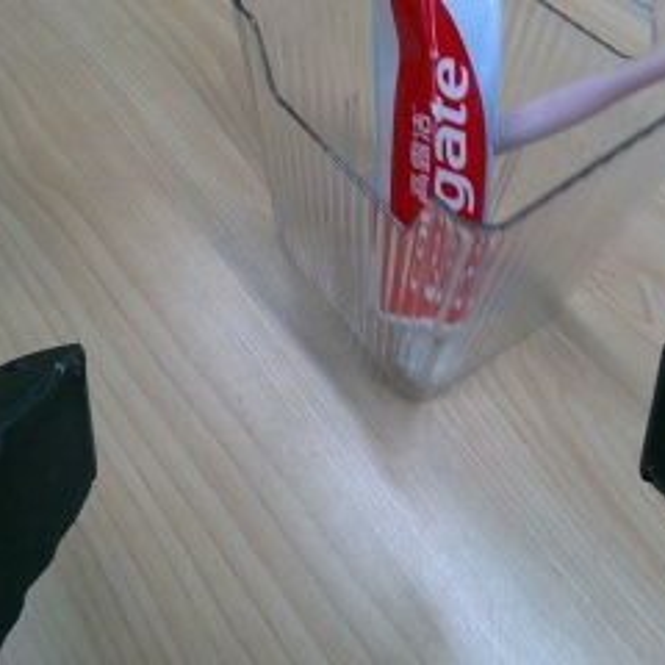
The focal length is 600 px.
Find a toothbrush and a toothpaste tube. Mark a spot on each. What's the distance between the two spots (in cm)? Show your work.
Toothbrush: pixel (525, 126), depth: about 18.5 cm
Toothpaste tube: pixel (436, 34), depth: about 16.7 cm
Offset across the image: about 3.6 cm
Depth offset = 18.5 - 16.7 = 1.8 cm
Straight-line distance = sqrt(offset across the image^2 + depth offset^2) = sqrt(3.6^2 + 1.8^2) = 4.0 cm
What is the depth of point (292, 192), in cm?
20.7
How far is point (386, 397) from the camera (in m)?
0.223
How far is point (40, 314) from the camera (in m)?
0.244
